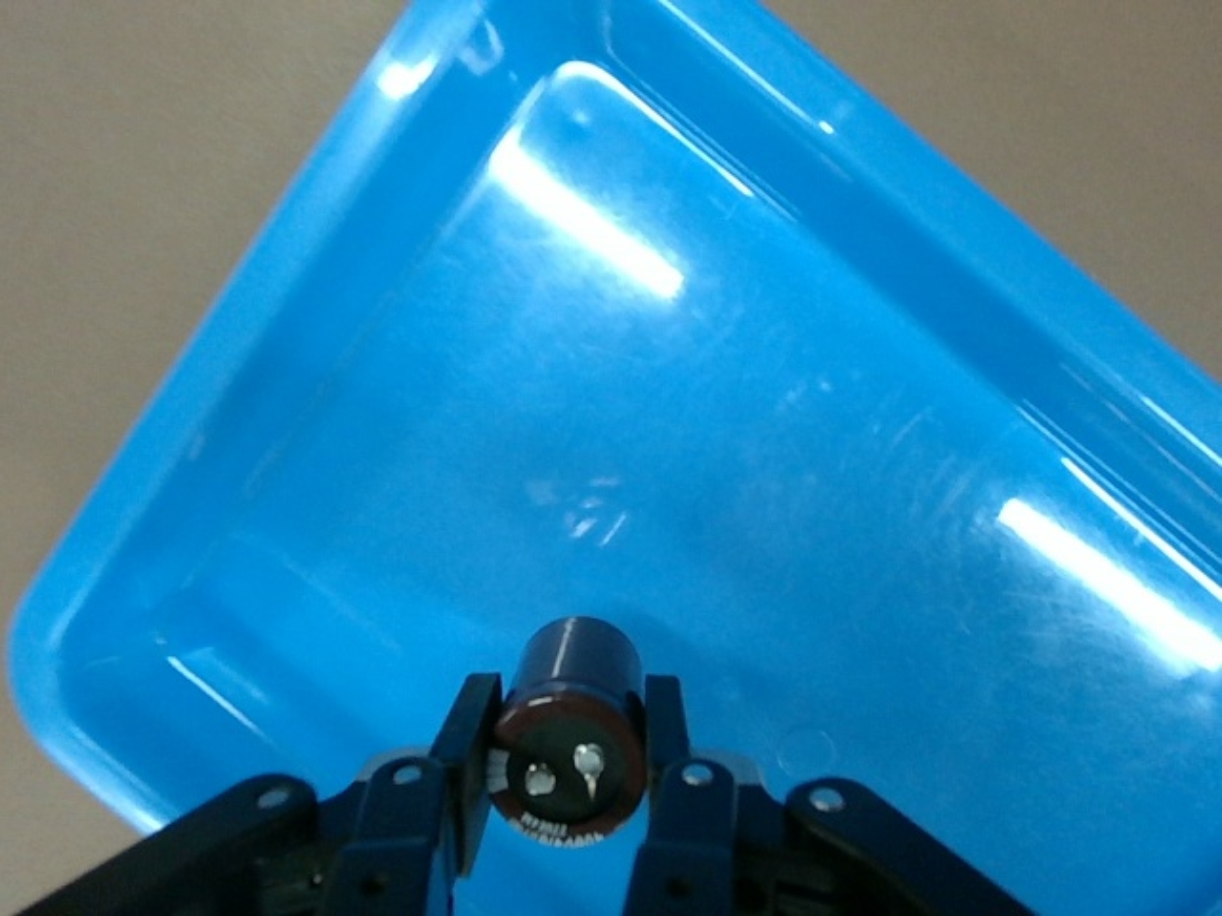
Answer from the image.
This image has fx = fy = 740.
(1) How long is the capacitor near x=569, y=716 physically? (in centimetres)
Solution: Approx. 4.8 cm.
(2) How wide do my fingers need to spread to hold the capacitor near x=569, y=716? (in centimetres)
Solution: Approx. 2.7 cm.
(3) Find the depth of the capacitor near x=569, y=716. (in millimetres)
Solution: Approx. 130 mm.
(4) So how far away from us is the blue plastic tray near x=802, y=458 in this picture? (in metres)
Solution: Approx. 0.200 m.
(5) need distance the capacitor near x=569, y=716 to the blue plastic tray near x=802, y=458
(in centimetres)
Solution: Approx. 10.2 cm.
